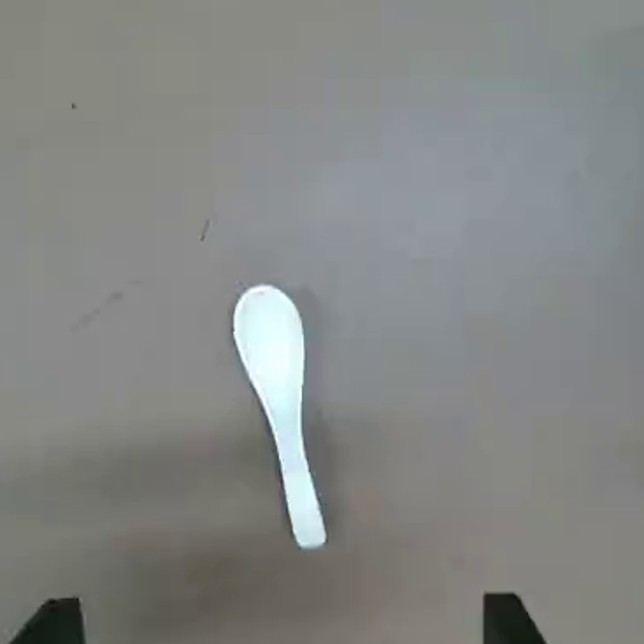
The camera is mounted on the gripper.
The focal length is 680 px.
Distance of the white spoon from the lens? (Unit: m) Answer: 0.355
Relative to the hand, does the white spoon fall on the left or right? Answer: left
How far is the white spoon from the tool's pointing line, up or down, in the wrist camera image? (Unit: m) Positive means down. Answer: -0.051
